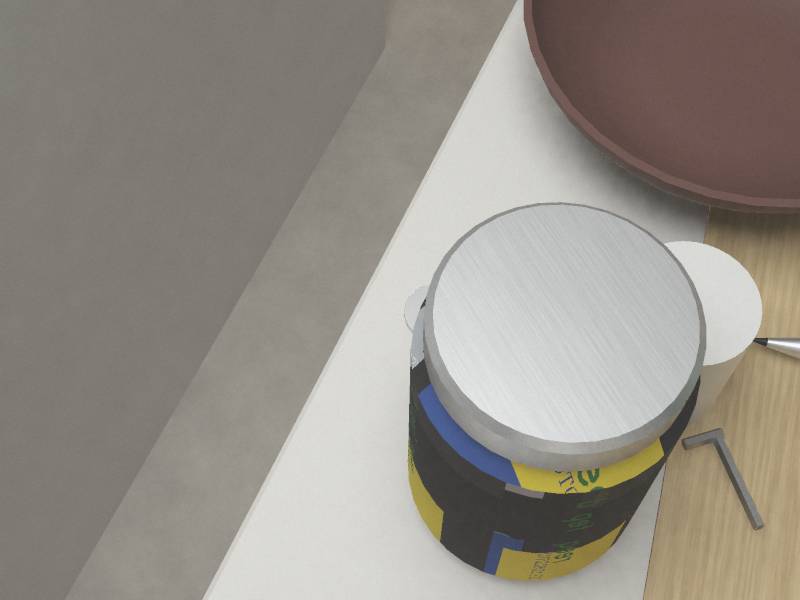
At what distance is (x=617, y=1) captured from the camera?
43.3 cm

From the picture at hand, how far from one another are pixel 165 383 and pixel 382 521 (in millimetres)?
956

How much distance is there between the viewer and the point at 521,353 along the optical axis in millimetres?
261

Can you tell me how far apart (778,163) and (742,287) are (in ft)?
0.302

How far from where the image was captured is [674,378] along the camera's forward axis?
0.258m

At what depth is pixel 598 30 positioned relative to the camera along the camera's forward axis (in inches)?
16.79

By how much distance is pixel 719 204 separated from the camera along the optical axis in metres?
0.362

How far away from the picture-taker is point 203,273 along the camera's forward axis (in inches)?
49.45

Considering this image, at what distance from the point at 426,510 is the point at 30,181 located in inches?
24.03

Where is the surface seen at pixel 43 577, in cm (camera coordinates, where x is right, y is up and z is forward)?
(-35.5, -27.6, 115.5)

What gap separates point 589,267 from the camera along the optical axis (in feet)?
0.889

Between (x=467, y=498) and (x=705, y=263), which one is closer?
(x=467, y=498)

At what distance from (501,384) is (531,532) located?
5.6cm

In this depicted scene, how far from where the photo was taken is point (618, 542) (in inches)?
13.70

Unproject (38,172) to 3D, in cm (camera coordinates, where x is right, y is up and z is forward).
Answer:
(-26.8, 9.5, 86.0)

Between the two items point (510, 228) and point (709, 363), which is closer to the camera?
point (510, 228)

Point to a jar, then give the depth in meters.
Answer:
(548, 386), 0.257 meters

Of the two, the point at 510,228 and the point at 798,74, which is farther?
the point at 798,74
